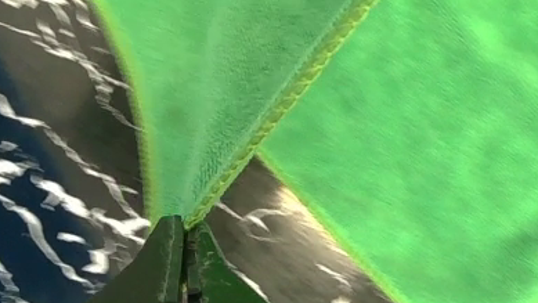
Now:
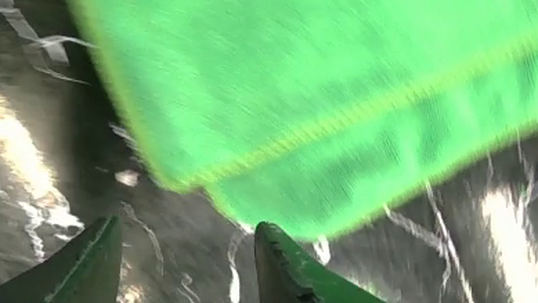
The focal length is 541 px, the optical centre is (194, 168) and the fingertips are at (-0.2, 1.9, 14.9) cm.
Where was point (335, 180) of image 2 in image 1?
[516, 260]
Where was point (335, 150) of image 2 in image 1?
[508, 229]
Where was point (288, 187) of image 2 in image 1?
[467, 275]
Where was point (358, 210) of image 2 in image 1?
out of view
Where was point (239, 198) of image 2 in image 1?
[418, 293]
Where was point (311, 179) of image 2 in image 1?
[491, 263]
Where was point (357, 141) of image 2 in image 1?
[531, 216]
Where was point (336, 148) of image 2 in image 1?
[509, 227]
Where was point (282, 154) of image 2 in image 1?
[451, 243]
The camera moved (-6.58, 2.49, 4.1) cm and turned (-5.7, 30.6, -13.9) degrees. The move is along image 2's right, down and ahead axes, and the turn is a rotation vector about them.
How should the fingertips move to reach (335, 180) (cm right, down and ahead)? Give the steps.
Same point in image 1: (516, 260)
Lens distortion: small
With the camera's turn undone = (516, 260) rotated by (5.7, -30.6, 13.9) degrees = (176, 227)
Shift in x = 176 - 335 = -159 px
Pixels from centre = 176 - 194 = -18 px
Depth = (focal length * move right - pixels from centre * move ahead) / shift = (541 * (-6.58) - (-18) * 4.1) / (-159) = (-3559.78 - (-73.8)) / (-159) = -3485.98 / (-159) = 21.9 cm
Right of the camera = (x - centre x) * depth / focal length = (335 - 194) * 21.9 / 541 = 5.7 cm
Down from the camera = (y - centre y) * depth / focal length = (180 - 168) * 21.9 / 541 = 0.5 cm
Offset = (right, down, depth) - fingertips = (5.7, 0.5, 21.9) - (-0.2, 1.9, 14.9) = (5.9, -1.4, 7.0) cm
Would closing now pinch that exact spot? no
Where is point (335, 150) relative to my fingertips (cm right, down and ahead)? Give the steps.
Same point in image 1: (508, 229)
Lens distortion: small
With the camera's turn undone = (508, 229) rotated by (5.7, -30.6, 13.9) degrees = (177, 201)
Shift in x = 177 - 335 = -158 px
Pixels from centre = 177 - 194 = -17 px
Depth = (focal length * move right - pixels from centre * move ahead) / shift = (541 * (-6.58) - (-17) * 4.1) / (-158) = (-3559.78 - (-69.7)) / (-158) = -3490.08 / (-158) = 22.1 cm
Right of the camera = (x - centre x) * depth / focal length = (335 - 194) * 22.1 / 541 = 5.8 cm
Down from the camera = (y - centre y) * depth / focal length = (150 - 168) * 22.1 / 541 = -0.7 cm
Offset = (right, down, depth) - fingertips = (5.8, -0.7, 22.1) - (-0.2, 1.9, 14.9) = (6.0, -2.6, 7.2) cm
Would closing now pinch that exact spot? no
